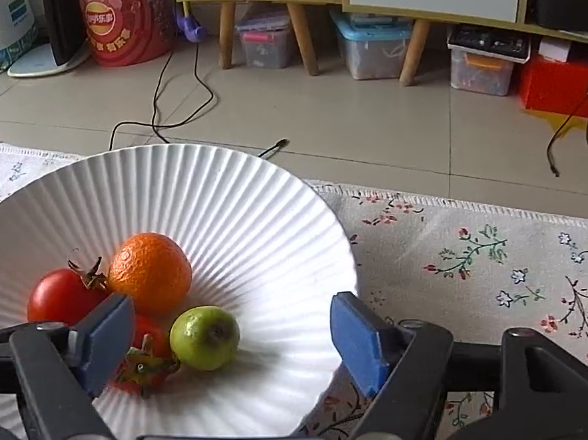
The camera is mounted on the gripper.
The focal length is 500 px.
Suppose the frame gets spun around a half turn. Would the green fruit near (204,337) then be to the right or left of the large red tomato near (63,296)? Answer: Left
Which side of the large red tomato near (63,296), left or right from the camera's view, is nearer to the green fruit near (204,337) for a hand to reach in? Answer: Right
